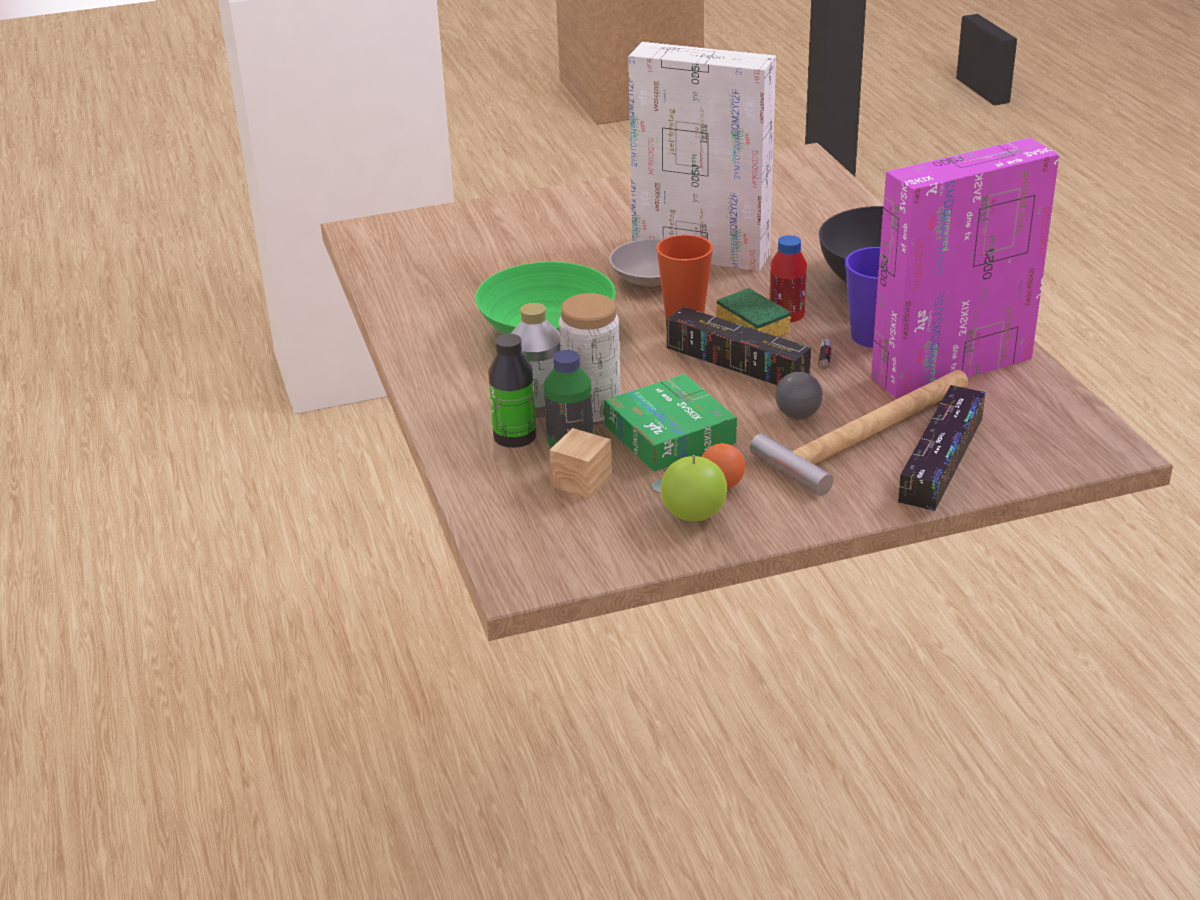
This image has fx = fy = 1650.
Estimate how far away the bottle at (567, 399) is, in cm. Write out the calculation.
Physical size ≈ 9.4 cm
Edges: (566, 350), (569, 430)
Size in pixels = √((569 − 566)² + (430 − 350)²) = 80 px
Distance from the camera = focal length × physical size / size in pixels = 1650 × 9.4 / 80 = 193.9 cm
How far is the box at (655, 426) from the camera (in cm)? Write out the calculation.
Physical size ≈ 12.5 cm
Edges: (620, 438), (720, 405)
Size in pixels = √((720 − 620)² + (438 − 405)²) = 105 px
Distance from the camera = focal length × physical size / size in pixels = 1650 × 12.5 / 105 = 196.4 cm
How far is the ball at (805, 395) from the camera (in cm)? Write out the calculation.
Physical size ≈ 5.5 cm
Edges: (775, 395), (822, 395)
Size in pixels = 822 − 775 = 47 px
Distance from the camera = focal length × physical size / size in pixels = 1650 × 5.5 / 47 = 193.1 cm
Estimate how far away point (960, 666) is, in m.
2.90
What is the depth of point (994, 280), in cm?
198.8
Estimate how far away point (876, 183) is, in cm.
456.0
